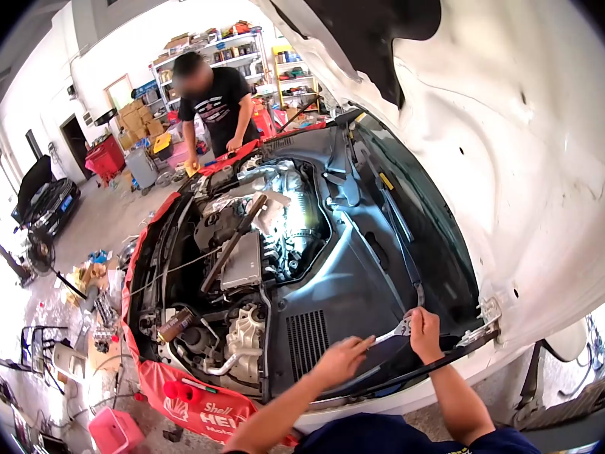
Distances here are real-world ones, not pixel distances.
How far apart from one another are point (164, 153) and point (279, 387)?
4.004m

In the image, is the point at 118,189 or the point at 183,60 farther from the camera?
the point at 118,189

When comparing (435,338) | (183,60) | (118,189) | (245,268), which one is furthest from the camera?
(118,189)

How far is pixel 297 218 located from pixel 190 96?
1282mm

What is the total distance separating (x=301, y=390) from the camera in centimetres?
40.0

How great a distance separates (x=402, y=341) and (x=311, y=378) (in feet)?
0.950

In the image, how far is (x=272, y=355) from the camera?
597mm

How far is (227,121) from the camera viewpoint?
1.536 meters

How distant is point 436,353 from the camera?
378 millimetres

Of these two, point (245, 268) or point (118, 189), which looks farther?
point (118, 189)

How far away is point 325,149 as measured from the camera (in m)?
1.242

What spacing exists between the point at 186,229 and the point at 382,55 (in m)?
1.360

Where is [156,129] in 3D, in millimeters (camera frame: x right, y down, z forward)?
(-2899, -1984, 3687)

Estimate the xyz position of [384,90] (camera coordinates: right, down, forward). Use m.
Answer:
(0.238, -0.404, 0.566)

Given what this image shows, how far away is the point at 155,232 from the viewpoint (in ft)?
4.111

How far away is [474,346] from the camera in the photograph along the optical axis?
11.74 inches

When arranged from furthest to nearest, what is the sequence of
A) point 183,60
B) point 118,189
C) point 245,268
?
point 118,189 → point 183,60 → point 245,268

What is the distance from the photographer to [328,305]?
64.5cm

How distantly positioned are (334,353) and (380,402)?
0.220m

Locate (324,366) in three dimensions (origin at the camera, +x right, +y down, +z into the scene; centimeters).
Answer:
(4.7, 29.9, 43.5)

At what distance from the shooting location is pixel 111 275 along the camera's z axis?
1903 millimetres

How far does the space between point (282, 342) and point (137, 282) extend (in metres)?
0.899
